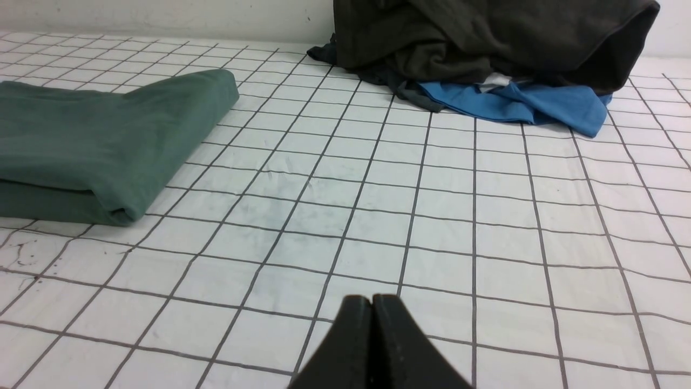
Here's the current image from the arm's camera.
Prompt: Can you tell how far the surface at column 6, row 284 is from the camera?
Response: 32.7 centimetres

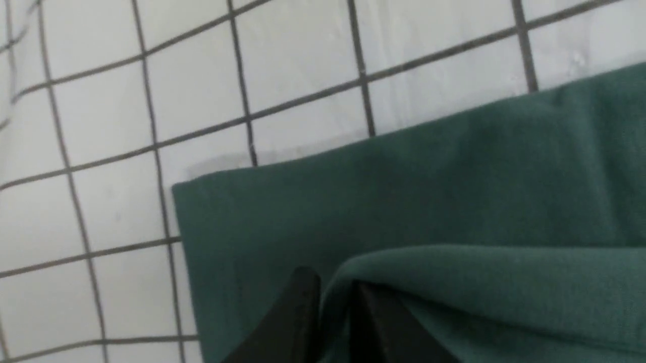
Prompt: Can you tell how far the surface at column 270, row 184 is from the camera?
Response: 15.2 centimetres

